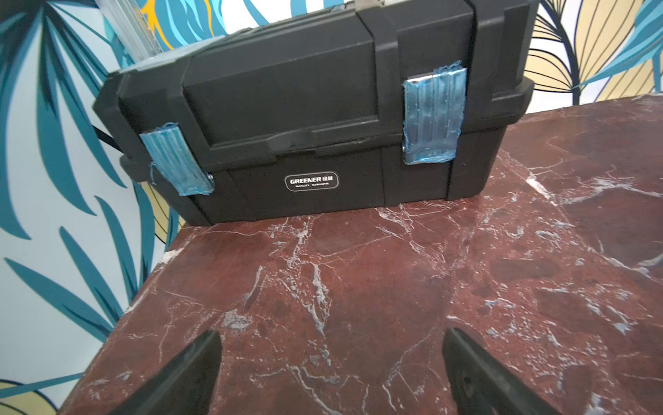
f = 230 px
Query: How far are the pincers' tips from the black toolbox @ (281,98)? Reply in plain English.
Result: Roughly 181 millimetres.
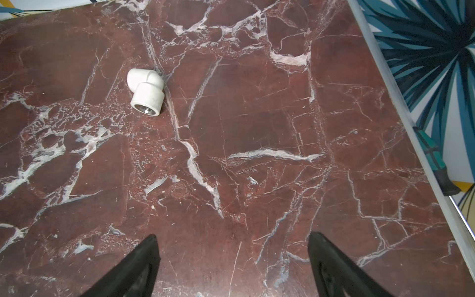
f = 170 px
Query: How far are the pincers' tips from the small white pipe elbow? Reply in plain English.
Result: Roughly 226 millimetres.
